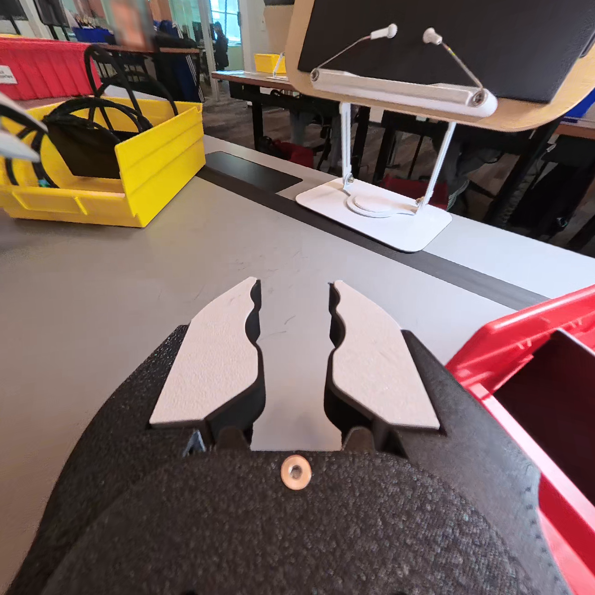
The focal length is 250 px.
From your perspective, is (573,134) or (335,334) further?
(573,134)

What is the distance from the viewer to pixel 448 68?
24.9cm

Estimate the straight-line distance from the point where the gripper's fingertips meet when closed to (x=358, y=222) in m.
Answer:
0.28

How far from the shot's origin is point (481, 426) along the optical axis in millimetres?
62

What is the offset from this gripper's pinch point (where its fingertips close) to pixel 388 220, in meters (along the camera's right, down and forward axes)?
(0.142, -0.112, 0.242)

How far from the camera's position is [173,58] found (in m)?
2.77

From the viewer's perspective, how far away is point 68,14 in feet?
8.05

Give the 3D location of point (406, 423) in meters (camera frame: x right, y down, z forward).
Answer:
(0.027, 0.032, 0.063)

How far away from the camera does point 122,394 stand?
0.07 m

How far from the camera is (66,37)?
7.731 feet

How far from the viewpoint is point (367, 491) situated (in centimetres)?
4.7

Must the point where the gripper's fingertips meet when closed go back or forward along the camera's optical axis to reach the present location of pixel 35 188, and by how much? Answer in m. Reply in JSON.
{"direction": "forward", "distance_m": 0.155}

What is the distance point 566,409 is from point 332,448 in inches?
5.55

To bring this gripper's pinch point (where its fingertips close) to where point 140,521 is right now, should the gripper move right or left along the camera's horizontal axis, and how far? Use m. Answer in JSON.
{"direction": "left", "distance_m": 0.026}

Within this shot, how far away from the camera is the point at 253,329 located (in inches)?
3.97

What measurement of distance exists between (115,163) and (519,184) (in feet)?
4.26

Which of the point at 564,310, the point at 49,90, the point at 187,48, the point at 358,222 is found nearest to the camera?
the point at 564,310

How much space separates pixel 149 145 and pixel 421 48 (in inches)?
13.06

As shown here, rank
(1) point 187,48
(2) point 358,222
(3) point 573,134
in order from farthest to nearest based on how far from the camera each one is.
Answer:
1. (1) point 187,48
2. (3) point 573,134
3. (2) point 358,222

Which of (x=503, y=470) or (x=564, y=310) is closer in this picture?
(x=503, y=470)

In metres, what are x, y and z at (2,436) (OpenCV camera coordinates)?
(-0.193, 0.091, 0.163)

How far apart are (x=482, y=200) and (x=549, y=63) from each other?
243.7cm

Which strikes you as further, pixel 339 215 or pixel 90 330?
pixel 339 215

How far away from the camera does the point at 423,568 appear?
0.04 metres

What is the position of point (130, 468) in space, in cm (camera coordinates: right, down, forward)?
(-3.5, 3.6, 5.3)

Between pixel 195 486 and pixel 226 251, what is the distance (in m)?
0.30

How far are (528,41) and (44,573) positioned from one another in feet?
1.32
